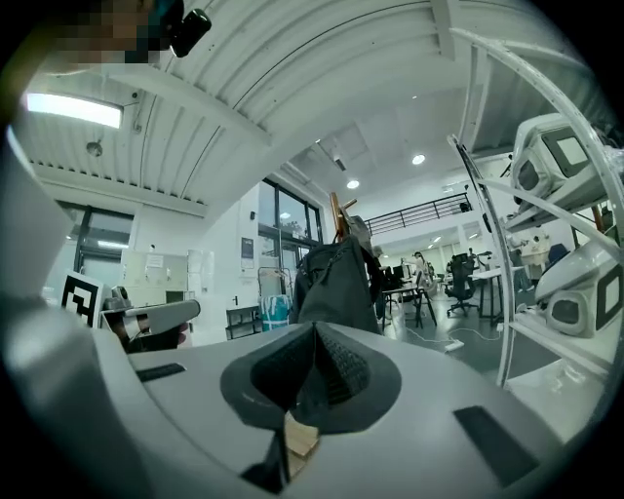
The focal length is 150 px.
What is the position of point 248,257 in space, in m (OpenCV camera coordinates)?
(-1.466, 0.161, 3.056)

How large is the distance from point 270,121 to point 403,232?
5.970 m

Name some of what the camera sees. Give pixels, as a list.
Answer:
- hanging backpack [336,284]

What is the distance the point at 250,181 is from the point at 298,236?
138.07 inches

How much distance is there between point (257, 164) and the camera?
1428 millimetres

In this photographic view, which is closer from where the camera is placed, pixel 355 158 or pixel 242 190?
pixel 242 190

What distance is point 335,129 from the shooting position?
109.4 cm

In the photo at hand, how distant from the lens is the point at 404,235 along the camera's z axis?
546.1 centimetres

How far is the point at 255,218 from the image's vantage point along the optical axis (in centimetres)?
344.0

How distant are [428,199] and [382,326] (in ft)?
17.780

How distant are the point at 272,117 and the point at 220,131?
1.866ft

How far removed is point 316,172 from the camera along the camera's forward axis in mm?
5283

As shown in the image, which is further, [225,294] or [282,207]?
[282,207]

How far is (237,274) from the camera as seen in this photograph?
2762mm

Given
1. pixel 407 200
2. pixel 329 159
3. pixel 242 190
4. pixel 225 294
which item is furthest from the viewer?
pixel 407 200

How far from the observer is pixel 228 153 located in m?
1.438

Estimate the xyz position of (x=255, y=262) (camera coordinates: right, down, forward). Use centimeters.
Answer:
(-134.0, 27.8, 319.5)

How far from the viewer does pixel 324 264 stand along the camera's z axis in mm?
506
